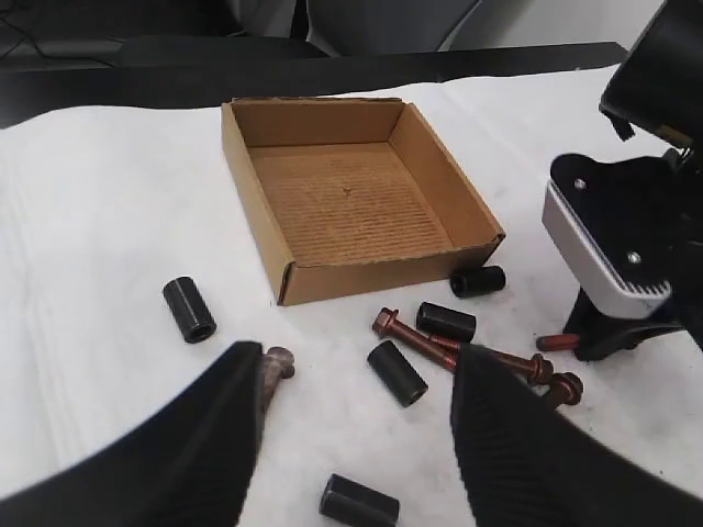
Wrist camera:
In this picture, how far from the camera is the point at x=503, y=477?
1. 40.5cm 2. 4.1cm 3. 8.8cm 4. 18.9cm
3.
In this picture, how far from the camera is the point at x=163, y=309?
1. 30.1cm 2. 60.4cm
1.
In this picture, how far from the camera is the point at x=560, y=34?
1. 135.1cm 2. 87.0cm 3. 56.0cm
2.
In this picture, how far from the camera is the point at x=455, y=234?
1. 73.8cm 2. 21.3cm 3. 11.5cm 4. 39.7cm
4.
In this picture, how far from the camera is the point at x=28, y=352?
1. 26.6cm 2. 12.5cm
1.
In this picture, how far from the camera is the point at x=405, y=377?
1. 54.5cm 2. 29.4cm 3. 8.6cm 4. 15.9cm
2.
